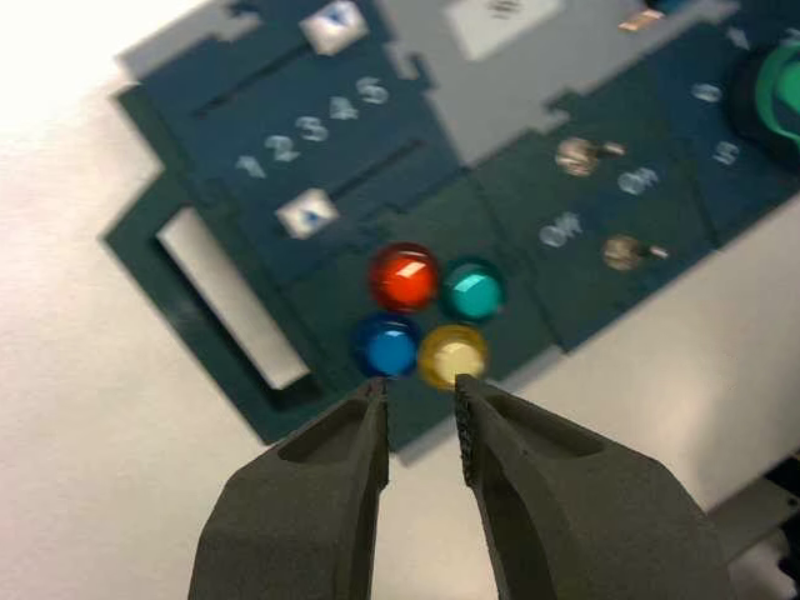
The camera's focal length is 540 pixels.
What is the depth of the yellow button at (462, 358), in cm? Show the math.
Real span ≈ 3.2 cm
Edges: (418, 354), (487, 361)
Span in pixels = √((487 − 418)² + (361 − 354)²) = 69 px
Depth = focal length × real span ÷ span in pixels = 540 × 3.2 ÷ 69 = 25.0 cm
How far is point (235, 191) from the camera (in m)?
0.231
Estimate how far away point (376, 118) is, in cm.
23.4
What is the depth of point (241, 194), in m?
0.231
